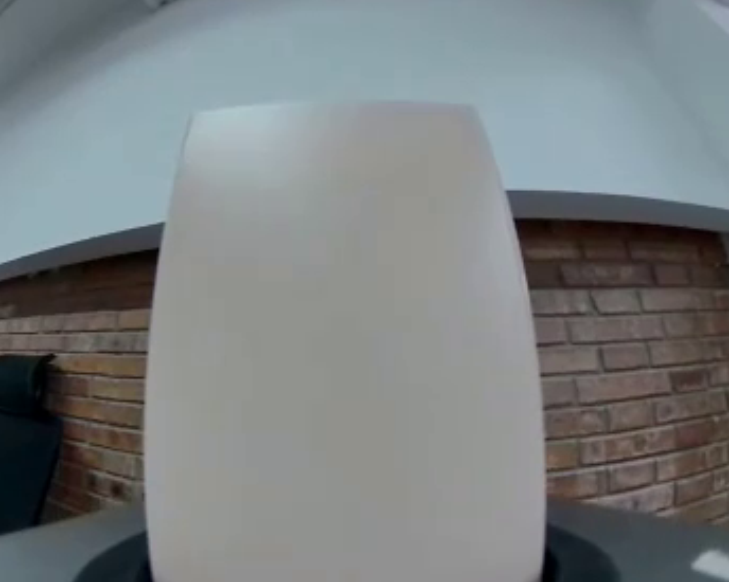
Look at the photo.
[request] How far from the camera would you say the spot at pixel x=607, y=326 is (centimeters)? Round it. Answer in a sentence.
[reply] The camera sees the spot at pixel x=607, y=326 at a depth of 55cm.
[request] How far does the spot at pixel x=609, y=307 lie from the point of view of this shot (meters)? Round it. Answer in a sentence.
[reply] The spot at pixel x=609, y=307 has a depth from the camera of 0.57m.
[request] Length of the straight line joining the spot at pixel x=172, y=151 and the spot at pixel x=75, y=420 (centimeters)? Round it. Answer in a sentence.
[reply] The spot at pixel x=172, y=151 and the spot at pixel x=75, y=420 sit about 72cm from each other.
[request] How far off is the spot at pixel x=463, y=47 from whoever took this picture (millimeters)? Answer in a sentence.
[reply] From where the picture was taken, the spot at pixel x=463, y=47 is about 683mm away.
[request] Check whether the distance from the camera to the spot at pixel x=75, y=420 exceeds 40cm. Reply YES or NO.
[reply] YES
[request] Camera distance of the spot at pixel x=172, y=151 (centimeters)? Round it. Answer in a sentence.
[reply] The spot at pixel x=172, y=151 lies at roughly 67cm from the camera.
